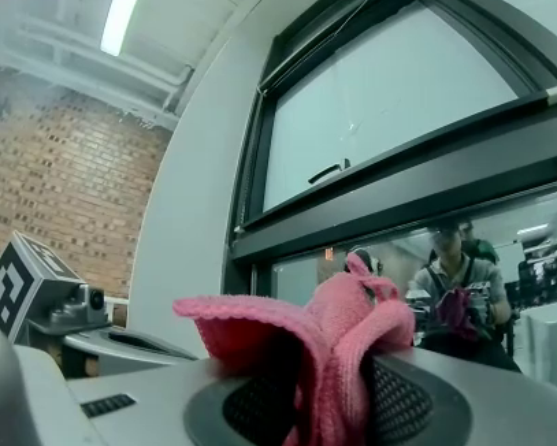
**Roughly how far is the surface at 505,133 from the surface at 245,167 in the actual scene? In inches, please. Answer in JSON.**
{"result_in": 31.1}

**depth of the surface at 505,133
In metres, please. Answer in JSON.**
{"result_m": 0.163}

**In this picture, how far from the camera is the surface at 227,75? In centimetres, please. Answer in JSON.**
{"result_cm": 93.3}

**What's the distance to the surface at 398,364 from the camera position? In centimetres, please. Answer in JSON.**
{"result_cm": 6.1}

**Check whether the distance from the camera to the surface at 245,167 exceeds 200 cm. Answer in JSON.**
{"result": false}

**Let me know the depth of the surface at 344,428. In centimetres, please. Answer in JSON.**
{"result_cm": 6.6}

